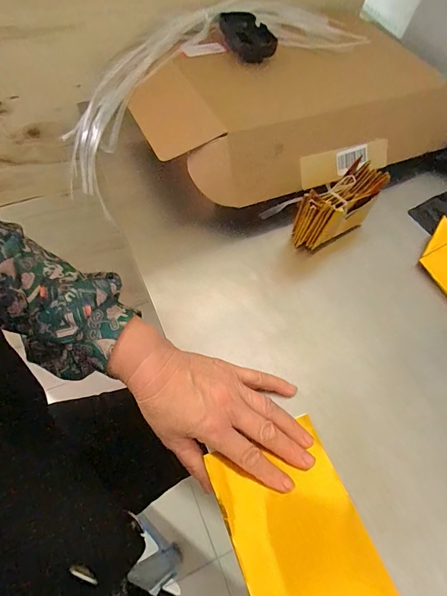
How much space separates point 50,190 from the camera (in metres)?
0.674

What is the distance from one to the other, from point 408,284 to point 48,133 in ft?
1.932

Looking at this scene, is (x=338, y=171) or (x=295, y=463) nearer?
(x=295, y=463)

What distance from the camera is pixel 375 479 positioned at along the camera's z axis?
1.111ft

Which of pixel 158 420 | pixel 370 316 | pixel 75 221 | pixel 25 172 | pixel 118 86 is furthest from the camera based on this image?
pixel 75 221

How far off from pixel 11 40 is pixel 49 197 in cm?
27.3

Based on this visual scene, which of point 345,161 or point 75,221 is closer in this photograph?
point 345,161

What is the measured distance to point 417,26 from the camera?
626mm

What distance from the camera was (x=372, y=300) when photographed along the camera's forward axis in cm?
43.6

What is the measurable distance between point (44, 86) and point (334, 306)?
20.29 inches

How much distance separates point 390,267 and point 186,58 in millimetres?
385

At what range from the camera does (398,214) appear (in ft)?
1.618

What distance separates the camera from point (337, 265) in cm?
45.9

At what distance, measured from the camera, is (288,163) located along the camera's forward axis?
433 millimetres

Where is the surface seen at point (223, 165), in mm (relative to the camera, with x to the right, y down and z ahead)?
(0, -152, 410)

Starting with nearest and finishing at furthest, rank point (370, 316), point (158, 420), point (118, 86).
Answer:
point (158, 420)
point (370, 316)
point (118, 86)

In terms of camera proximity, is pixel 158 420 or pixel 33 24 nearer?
pixel 158 420

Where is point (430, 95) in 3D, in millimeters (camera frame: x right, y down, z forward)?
(278, -271, 481)

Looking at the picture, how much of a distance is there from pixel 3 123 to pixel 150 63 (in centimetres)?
24.7

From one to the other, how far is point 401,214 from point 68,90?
520mm

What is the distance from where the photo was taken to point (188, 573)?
0.870 m

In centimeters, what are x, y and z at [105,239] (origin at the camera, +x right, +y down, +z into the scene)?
(-27.4, -13.6, 83.6)

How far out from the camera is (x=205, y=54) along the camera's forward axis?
19.28 inches
